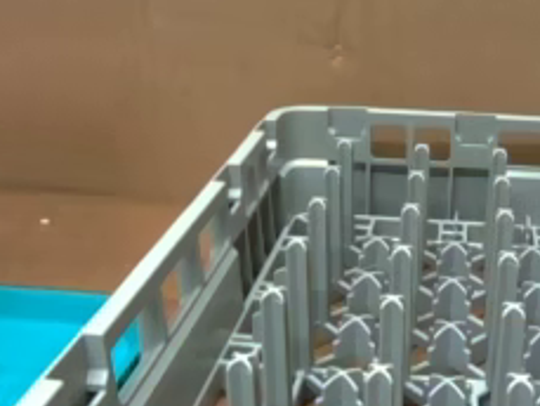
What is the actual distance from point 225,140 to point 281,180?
10.3 cm

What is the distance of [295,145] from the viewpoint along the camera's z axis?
1.878ft

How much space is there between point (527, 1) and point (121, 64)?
326 millimetres

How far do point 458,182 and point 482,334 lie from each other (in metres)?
0.15

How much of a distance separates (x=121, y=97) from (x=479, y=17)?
30.0 centimetres

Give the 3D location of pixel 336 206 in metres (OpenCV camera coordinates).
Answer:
(0.049, 0.003, 0.558)

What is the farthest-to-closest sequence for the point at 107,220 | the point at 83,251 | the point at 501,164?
the point at 107,220 > the point at 83,251 > the point at 501,164

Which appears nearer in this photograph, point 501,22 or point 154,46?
point 501,22

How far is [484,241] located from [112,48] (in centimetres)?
33.7

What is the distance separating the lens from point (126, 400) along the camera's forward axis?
0.32 metres

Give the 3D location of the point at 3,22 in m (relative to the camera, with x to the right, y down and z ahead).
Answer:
(-0.211, -0.146, 0.677)

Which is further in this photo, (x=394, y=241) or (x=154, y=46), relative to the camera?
(x=154, y=46)

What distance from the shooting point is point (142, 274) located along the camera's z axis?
334 mm

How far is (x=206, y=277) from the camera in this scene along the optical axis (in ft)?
1.35

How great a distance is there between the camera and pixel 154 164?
68.0 centimetres

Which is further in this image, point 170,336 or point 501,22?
point 501,22

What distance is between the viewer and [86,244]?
61.9 centimetres

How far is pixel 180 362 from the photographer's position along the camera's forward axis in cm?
36.4

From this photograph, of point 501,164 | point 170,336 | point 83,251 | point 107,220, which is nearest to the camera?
point 170,336

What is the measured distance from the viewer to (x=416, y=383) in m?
0.40

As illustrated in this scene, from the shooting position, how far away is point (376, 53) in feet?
1.93

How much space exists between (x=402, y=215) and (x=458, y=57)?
5.01 inches

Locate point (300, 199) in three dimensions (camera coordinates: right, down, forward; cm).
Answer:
(2.4, -0.2, 57.1)
